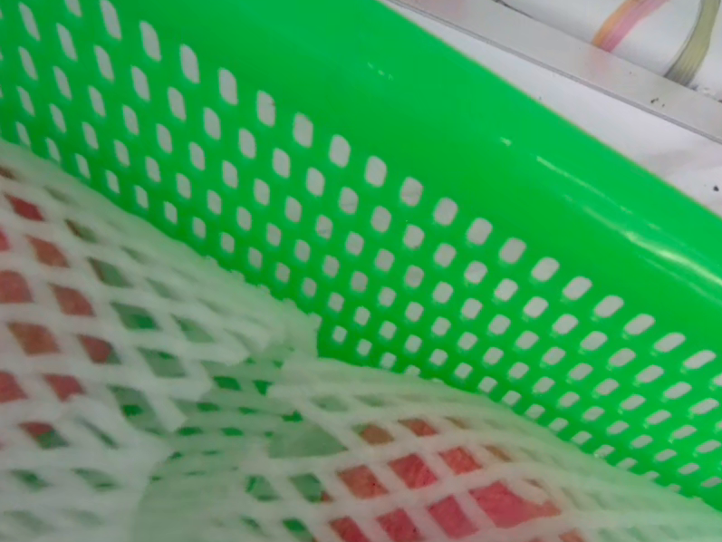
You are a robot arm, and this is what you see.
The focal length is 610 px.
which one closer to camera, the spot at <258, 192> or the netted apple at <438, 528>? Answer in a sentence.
From the camera's viewpoint, the closer of the spot at <258, 192> and the netted apple at <438, 528> is the netted apple at <438, 528>.

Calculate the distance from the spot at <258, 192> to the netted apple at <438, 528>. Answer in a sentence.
The Euclidean distance from the spot at <258, 192> to the netted apple at <438, 528> measures 7.3cm.

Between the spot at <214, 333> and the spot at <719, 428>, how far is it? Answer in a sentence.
The distance of the spot at <719, 428> from the spot at <214, 333> is about 10.6cm.

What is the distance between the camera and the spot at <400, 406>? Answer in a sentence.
Along the camera's viewing axis, the spot at <400, 406> is 12.0cm out.

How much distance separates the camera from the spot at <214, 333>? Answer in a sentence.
The spot at <214, 333> sits 11.7cm from the camera.

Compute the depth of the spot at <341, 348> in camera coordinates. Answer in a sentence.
The distance from the camera to the spot at <341, 348> comes out to 15.6cm.

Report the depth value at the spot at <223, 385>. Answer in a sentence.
The camera is separated from the spot at <223, 385> by 11.8cm.

